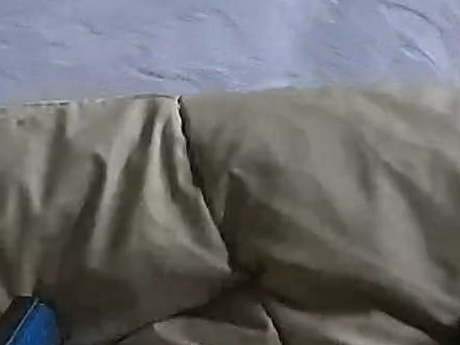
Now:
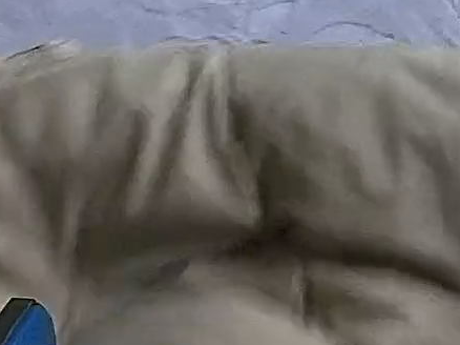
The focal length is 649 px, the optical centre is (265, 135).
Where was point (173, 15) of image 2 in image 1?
[170, 79]
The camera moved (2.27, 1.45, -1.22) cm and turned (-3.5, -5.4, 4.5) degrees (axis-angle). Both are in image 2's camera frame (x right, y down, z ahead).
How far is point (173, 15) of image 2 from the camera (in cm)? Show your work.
In image 1: (170, 79)
Lens distortion: small
Without the rotation = (170, 79) rotated by (3.5, 5.4, -4.5) degrees = (226, 45)
Shift in x = 226 - 173 = 53 px
Pixels from centre = 226 - 265 = -39 px
Depth = (focal length * move right - pixels from centre * move ahead) / shift = (649 * 2.27 - (-39) * (-1.22)) / 53 = (1473.23 - 47.58) / 53 = 1425.65 / 53 = 26.9 cm
